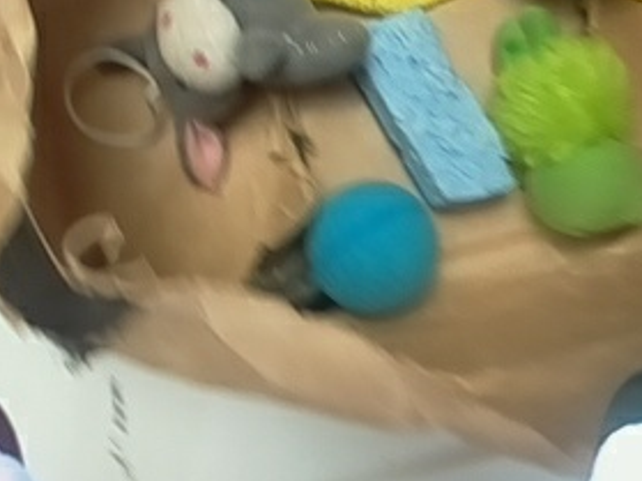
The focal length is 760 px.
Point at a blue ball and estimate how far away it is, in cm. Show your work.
Location: (376, 247)
Edges: (304, 249), (438, 249)
Apparent span = 438 - 304 = 134 px
True span ≈ 4.1 cm
Distance = focal length × true span / apparent span = 760 × 4.1 / 134 = 23.3 cm
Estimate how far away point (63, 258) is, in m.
0.138
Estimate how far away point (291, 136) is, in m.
0.253
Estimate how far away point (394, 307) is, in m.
0.235
